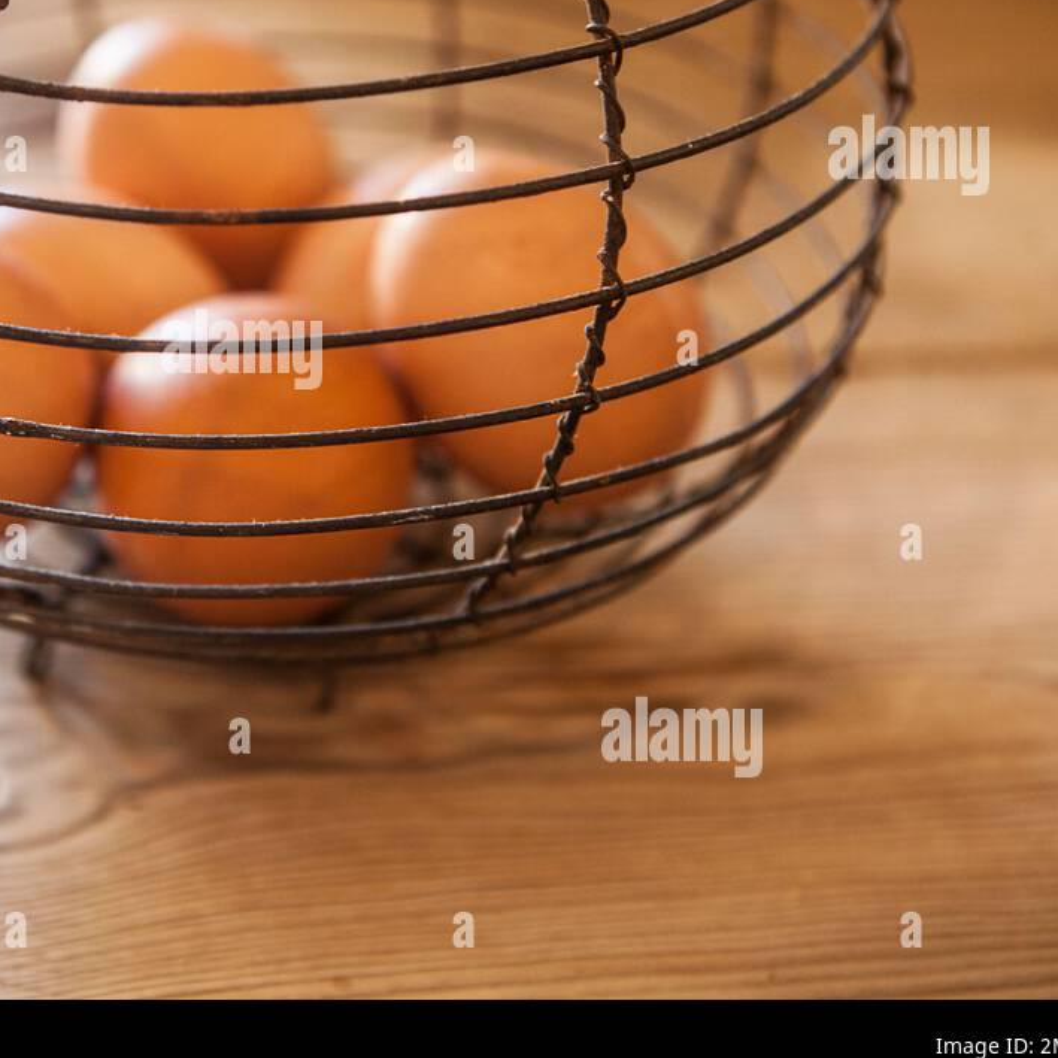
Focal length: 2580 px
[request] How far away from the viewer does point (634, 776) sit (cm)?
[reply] approx. 42.0cm
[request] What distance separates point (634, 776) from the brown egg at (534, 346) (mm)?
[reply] approx. 74mm
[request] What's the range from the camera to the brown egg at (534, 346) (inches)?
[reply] approx. 15.9in
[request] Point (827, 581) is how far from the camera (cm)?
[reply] approx. 46.0cm
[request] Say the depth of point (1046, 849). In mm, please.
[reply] approx. 405mm
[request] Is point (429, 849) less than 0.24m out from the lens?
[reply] no
